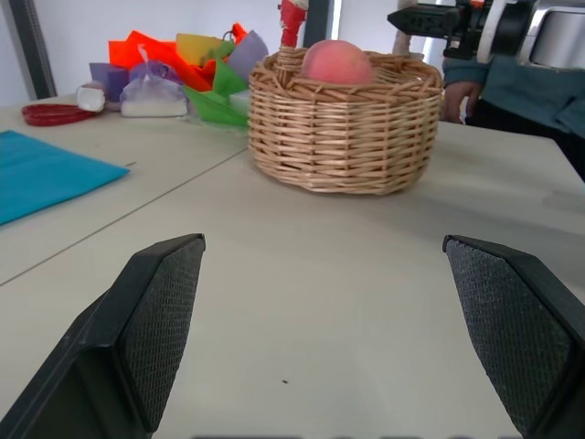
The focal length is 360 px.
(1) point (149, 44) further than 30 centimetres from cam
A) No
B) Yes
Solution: B
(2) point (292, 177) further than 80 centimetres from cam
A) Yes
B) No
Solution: B
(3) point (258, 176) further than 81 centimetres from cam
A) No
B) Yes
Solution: A
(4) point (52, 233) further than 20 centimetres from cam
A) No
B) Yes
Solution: B
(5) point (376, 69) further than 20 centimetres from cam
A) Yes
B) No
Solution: A
